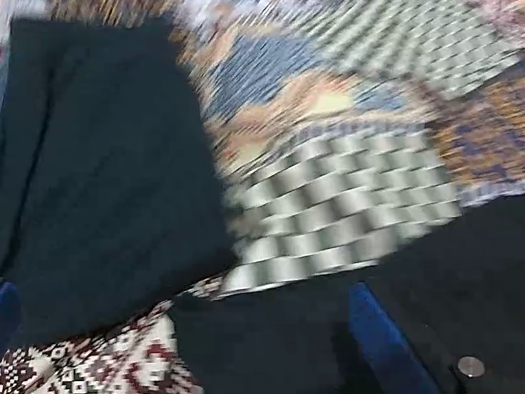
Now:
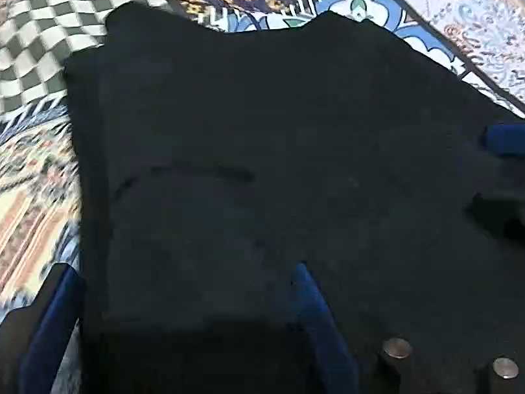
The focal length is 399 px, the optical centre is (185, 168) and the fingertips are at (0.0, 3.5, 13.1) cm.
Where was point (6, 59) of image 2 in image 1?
[294, 206]
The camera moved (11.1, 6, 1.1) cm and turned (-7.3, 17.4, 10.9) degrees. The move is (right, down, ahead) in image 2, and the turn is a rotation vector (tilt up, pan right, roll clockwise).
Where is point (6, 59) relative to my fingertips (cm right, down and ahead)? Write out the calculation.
In image 1: (294, 206)
Lens distortion: too large to triangulate
Estimated depth ≈ 23.9 cm
Right of the camera ≈ -11.9 cm
Down from the camera ≈ -7.3 cm
From the fingertips = (right, down, depth) - fingertips = (-11.9, -7.3, 23.9) - (0.0, 3.5, 13.1) = (-11.9, -10.8, 10.8) cm
Between the fingers? no
